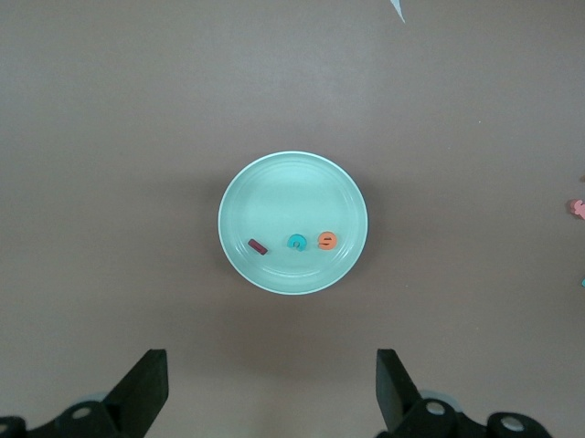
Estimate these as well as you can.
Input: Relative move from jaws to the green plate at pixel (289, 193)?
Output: 0.2 centimeters right / 7.4 centimeters up / 32.1 centimeters forward
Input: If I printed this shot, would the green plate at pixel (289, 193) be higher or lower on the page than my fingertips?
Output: higher
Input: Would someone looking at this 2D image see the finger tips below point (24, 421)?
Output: no
